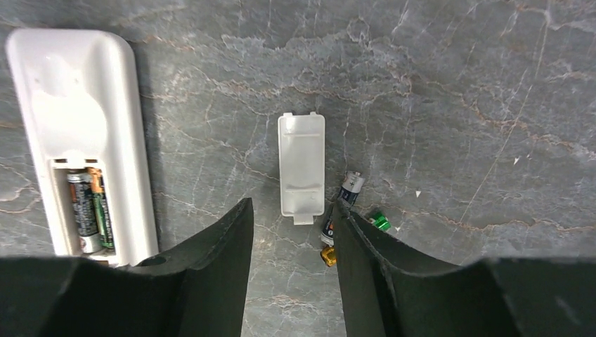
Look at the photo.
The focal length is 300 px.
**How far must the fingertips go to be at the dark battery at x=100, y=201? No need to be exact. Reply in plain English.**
Straight-line range from the fingertips to the dark battery at x=100, y=201: 4 inches.

